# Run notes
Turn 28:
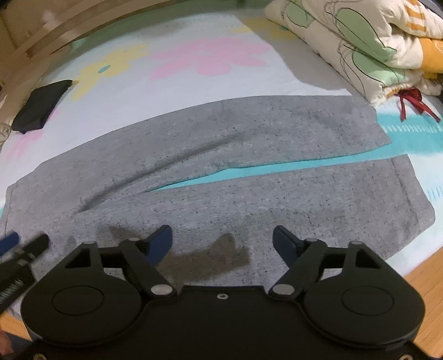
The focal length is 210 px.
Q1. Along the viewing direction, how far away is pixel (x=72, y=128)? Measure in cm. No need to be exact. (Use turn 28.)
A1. 43 centimetres.

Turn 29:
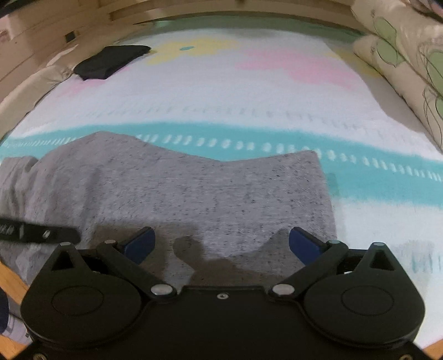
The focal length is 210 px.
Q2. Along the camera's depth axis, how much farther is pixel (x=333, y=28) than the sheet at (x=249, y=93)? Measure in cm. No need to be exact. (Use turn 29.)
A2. 47 centimetres.

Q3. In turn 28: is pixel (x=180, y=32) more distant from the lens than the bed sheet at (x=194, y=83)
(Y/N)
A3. Y.

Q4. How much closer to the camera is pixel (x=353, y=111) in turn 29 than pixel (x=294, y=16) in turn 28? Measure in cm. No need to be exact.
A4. 8 centimetres.

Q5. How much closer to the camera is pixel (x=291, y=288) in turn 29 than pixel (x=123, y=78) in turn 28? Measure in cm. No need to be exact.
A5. 44 centimetres.

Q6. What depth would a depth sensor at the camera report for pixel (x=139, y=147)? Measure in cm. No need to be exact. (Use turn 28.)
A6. 32 centimetres.

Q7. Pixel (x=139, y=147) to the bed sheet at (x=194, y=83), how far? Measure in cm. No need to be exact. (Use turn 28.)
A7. 22 centimetres.

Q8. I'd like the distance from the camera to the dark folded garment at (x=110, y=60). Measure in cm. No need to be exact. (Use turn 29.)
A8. 55 centimetres.

